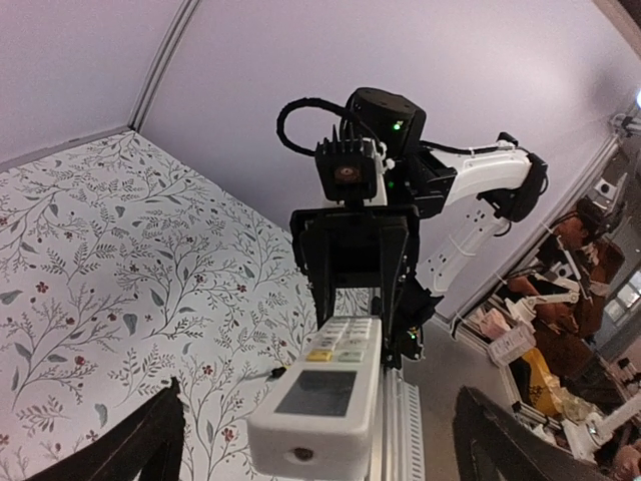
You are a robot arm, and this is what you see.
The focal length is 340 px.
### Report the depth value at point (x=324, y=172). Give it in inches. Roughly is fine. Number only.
8

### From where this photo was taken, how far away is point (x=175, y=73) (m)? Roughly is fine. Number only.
0.73

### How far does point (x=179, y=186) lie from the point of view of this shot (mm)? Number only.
674

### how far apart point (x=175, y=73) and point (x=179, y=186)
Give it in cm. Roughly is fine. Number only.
31

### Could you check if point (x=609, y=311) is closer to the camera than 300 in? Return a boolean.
True

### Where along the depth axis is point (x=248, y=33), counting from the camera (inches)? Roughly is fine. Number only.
27

